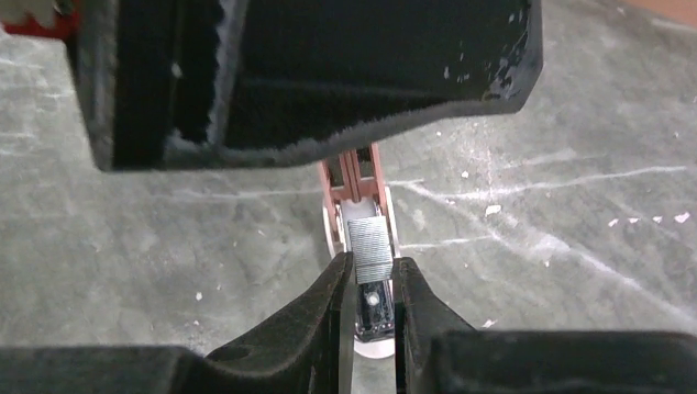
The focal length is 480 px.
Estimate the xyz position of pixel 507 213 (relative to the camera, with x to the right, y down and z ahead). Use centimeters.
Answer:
(6.9, 0.7, 20.3)

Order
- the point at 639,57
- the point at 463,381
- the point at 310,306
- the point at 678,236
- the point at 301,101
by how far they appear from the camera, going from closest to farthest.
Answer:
the point at 463,381, the point at 301,101, the point at 310,306, the point at 678,236, the point at 639,57

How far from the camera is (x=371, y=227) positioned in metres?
0.15

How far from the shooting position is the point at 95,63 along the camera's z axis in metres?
0.04

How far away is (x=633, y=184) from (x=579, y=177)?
0.078ft

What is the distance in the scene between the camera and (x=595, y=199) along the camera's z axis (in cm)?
20.0

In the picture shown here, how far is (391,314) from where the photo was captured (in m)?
0.16

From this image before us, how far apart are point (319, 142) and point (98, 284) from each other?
18.9 cm

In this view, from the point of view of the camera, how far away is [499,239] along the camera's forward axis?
0.20 meters

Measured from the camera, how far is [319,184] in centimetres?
21.6

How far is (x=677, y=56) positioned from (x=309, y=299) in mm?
221

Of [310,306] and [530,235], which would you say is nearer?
[310,306]

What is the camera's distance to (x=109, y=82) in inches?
1.60

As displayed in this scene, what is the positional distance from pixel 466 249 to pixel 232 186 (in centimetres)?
10.8

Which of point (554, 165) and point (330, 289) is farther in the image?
point (554, 165)

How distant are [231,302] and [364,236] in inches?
3.15

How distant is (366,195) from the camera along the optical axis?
0.593 ft

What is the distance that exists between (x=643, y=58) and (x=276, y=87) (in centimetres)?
22.4

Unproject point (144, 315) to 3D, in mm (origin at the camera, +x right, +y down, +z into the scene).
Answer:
(-85, 50, 206)

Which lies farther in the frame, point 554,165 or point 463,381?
point 554,165

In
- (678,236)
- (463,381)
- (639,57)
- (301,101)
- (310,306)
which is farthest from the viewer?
(639,57)

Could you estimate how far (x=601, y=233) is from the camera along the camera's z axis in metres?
0.20

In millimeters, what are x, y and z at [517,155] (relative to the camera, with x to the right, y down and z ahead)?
(77, -19, 210)
